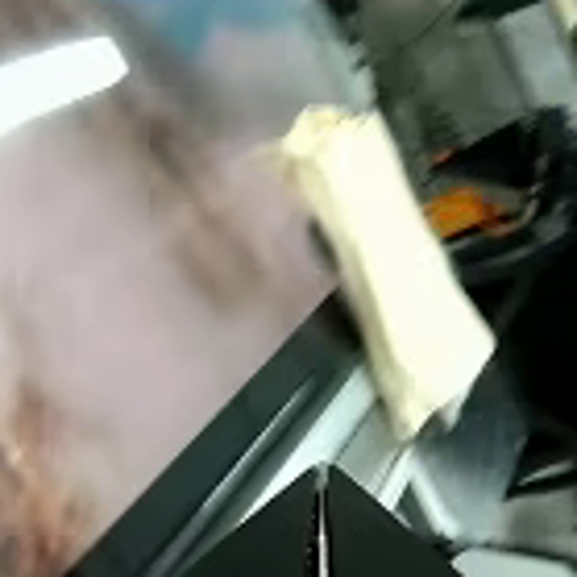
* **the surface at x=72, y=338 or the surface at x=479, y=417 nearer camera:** The surface at x=72, y=338.
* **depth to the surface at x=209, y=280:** 79.9 cm.
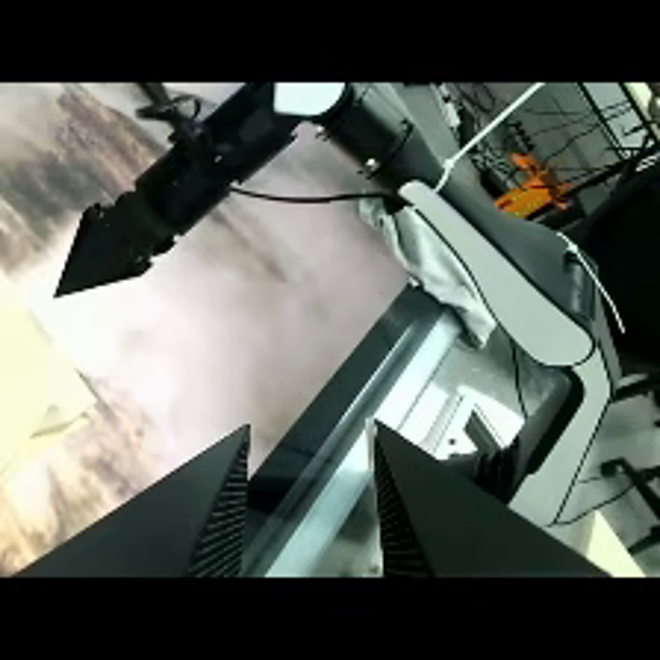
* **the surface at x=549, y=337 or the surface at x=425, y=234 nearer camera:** The surface at x=549, y=337.
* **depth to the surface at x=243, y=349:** 74.3 cm.
